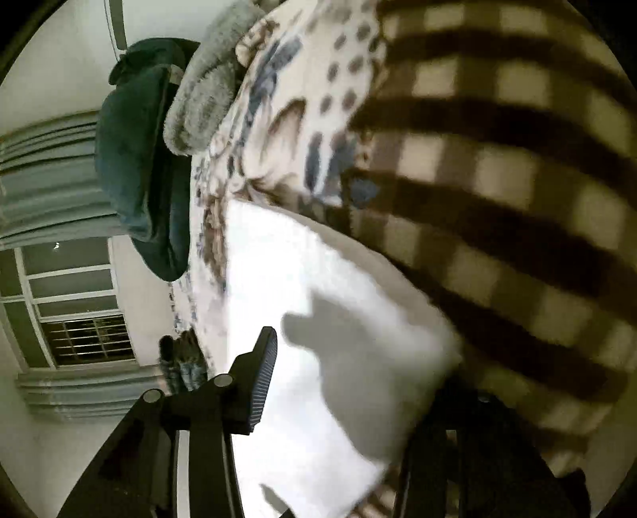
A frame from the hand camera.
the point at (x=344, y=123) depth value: 9 centimetres.
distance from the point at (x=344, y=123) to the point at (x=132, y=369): 242 centimetres.
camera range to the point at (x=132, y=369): 157 centimetres.
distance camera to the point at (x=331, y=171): 10 centimetres.
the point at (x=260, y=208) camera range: 15 centimetres.
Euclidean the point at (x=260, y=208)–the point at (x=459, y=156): 12 centimetres.
